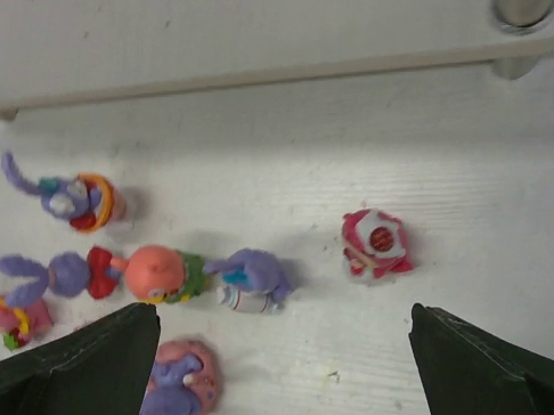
**When shrinking the frame from the left edge only, which survives the crop longest, the metal leg seen at (523, 3) or the plastic toy seen at (185, 385)?**
the metal leg

**Reading this image like a line of English text, which would you reach first, the metal leg seen at (523, 3) or the purple bunny seen at (250, 270)?**
the purple bunny

**In normalised coordinates running from -1 at the left edge to +1 at the right edge, is the plastic toy seen at (185, 385)'s horizontal coordinate positive or negative?**
negative

